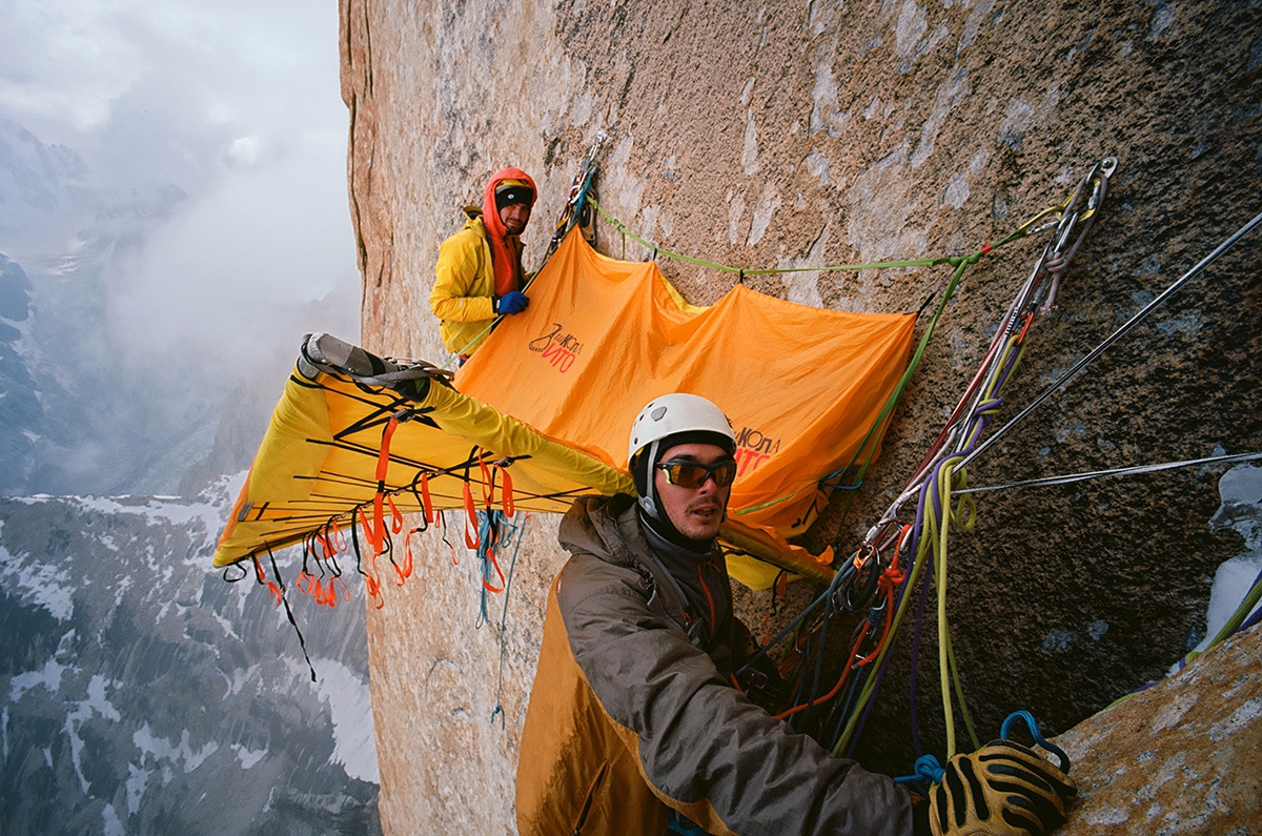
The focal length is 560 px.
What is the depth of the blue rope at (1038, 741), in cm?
83.0
